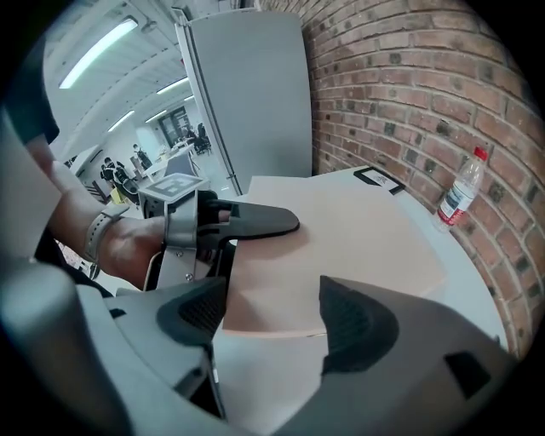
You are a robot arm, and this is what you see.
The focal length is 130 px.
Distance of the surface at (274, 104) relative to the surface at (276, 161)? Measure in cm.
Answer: 30.3 cm.
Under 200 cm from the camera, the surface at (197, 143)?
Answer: No.
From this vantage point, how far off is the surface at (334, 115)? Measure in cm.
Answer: 50.4 cm.
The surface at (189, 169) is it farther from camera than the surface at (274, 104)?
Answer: Yes.
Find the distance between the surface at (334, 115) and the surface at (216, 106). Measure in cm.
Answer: 55.8 cm.
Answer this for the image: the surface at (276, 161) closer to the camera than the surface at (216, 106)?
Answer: No.
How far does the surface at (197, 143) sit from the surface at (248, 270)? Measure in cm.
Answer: 532.6 cm.
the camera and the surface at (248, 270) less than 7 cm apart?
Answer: No.
